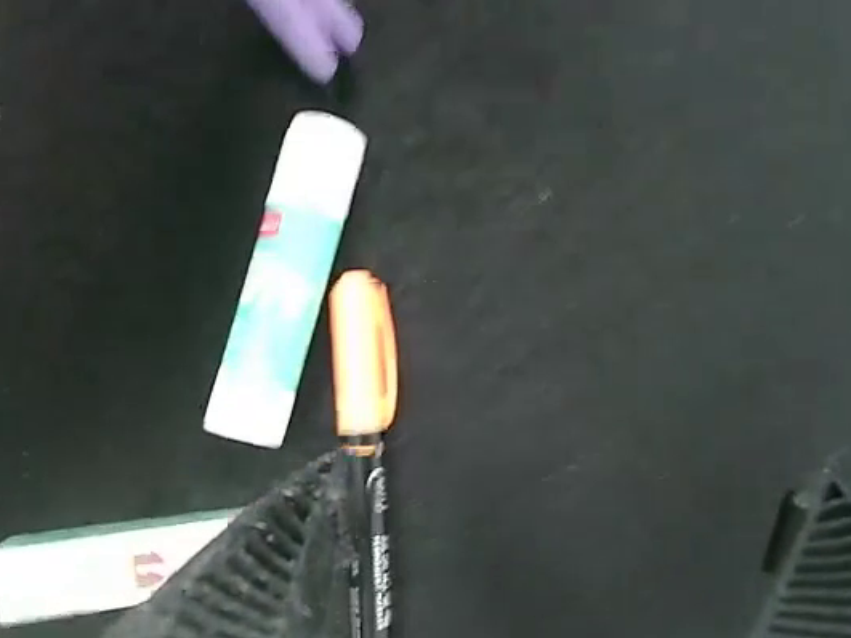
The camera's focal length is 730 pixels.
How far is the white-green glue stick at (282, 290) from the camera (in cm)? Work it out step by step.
True size ≈ 8.7 cm
Edges: (239, 442), (333, 115)
Apparent size = sqrt((333 - 239)^2 + (442 - 115)^2) = 340 px
Distance = focal length * true size / apparent size = 730 * 8.7 / 340 = 18.7 cm
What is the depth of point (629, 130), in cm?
22.7
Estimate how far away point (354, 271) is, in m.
0.20
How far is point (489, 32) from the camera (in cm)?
21.8
